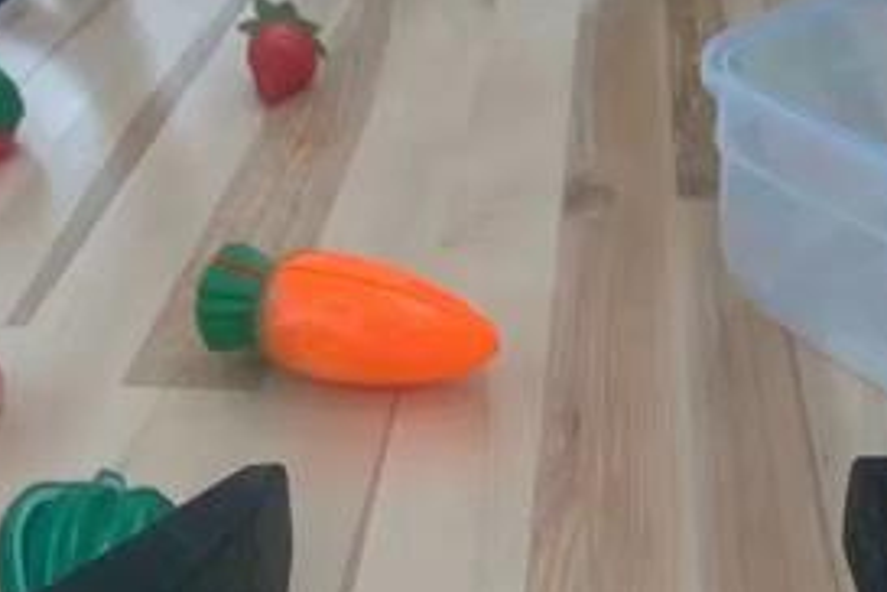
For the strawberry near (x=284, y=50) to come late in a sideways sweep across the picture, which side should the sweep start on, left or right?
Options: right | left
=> right
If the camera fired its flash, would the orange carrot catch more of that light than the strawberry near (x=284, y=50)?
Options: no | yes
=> yes
